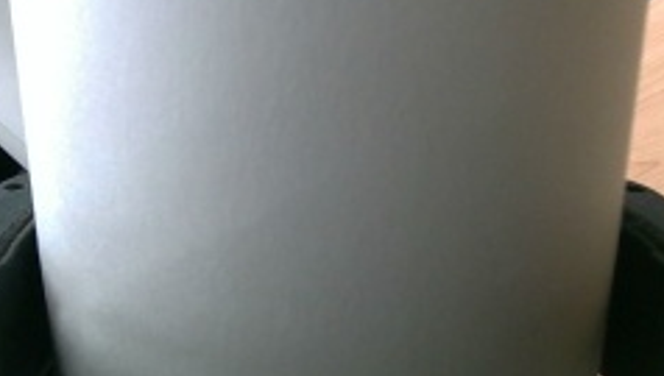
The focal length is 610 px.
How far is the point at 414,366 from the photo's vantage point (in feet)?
0.21

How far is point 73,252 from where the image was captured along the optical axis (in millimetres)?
64

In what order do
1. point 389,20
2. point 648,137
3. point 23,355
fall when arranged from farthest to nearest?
1. point 648,137
2. point 23,355
3. point 389,20

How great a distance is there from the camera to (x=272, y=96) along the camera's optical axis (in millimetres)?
53

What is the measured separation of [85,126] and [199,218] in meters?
0.01

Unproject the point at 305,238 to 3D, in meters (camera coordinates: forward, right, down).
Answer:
(0.058, -0.003, 0.005)

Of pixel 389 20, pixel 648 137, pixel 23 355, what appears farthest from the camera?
pixel 648 137

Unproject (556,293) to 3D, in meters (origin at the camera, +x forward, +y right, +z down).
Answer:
(0.068, 0.024, 0.011)

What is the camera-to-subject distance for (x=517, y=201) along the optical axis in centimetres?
6.1

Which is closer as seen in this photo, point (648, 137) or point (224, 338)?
point (224, 338)

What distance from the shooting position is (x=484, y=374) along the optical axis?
0.07 meters

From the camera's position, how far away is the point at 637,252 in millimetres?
82

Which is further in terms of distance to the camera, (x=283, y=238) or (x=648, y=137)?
(x=648, y=137)

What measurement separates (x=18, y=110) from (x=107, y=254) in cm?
16.2

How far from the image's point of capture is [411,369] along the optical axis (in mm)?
64

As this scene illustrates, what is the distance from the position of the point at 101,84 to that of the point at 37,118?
12 mm

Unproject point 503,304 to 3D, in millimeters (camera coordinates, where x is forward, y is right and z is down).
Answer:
(65, 17, 12)

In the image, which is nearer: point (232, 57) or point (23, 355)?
point (232, 57)

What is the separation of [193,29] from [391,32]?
0.02 meters

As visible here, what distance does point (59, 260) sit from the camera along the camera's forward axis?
0.07 metres

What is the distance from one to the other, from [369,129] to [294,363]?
0.082ft

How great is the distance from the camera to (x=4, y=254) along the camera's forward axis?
0.07m
